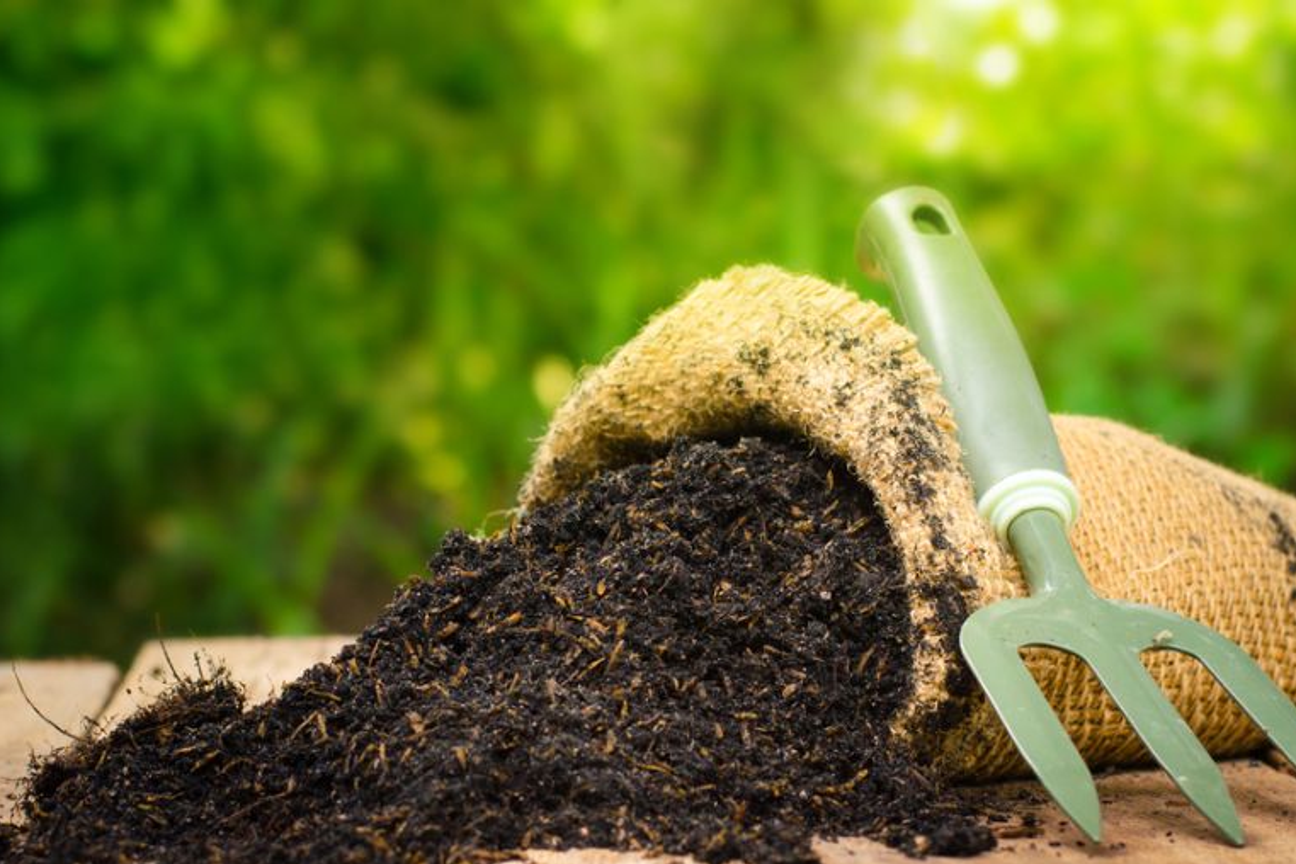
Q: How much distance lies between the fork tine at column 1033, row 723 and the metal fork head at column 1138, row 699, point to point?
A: 4.0 cm.
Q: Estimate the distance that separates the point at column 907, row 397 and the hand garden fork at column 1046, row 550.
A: 7.8 cm.
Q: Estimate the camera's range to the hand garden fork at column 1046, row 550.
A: 83.0 cm.
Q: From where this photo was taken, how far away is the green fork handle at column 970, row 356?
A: 87.9 cm.
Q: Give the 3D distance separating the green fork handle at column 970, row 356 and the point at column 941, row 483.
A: 6.4 cm.
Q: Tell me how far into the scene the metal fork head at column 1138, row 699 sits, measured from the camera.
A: 78.9 cm.
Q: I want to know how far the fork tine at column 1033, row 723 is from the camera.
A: 77.6 cm.
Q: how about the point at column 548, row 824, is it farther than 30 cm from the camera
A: Yes.
